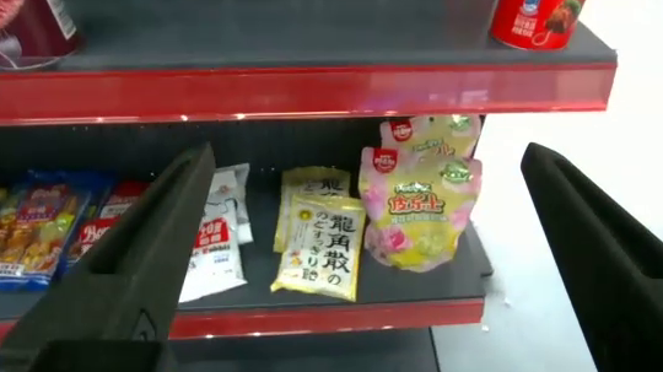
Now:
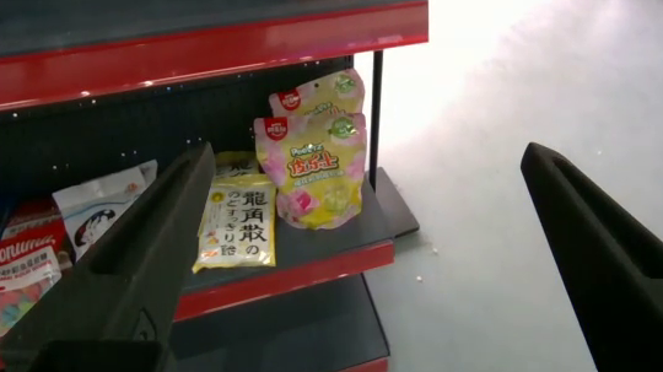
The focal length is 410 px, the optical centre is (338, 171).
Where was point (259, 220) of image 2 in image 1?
[345, 248]
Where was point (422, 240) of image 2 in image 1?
[494, 286]
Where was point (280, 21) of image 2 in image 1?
[444, 68]
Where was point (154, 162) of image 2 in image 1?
[246, 166]
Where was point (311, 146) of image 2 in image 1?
[418, 185]
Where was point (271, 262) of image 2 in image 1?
[352, 296]
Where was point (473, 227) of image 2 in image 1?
[553, 285]
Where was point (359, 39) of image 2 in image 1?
[526, 98]
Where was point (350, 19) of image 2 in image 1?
[522, 75]
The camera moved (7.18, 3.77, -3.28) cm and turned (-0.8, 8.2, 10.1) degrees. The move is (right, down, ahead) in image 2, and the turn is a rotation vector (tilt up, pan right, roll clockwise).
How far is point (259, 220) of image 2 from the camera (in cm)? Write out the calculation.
Match in image 1: (345, 248)
Lens distortion: small
Corrected for the turn = (345, 248) rotated by (0.8, -8.2, -10.1) degrees = (299, 245)
Parallax in x = 299 - 259 = 40 px
Pixels from centre = 299 - 338 = -39 px
Depth = (focal length * move right - pixels from centre * move ahead) / parallax = (410 * 7.18 - (-39) * (-3.28)) / 40 = (2943.8 - 127.92) / 40 = 2815.88 / 40 = 70.4 cm
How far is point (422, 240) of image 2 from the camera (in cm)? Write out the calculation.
Match in image 1: (494, 286)
Lens distortion: small
Corrected for the turn = (494, 286) rotated by (0.8, -8.2, -10.1) degrees = (446, 252)
Parallax in x = 446 - 422 = 24 px
Pixels from centre = 446 - 338 = 108 px
Depth = (focal length * move right - pixels from centre * move ahead) / parallax = (410 * 7.18 - 108 * (-3.28)) / 24 = (2943.8 - (-354.24)) / 24 = 3298.04 / 24 = 137.4 cm
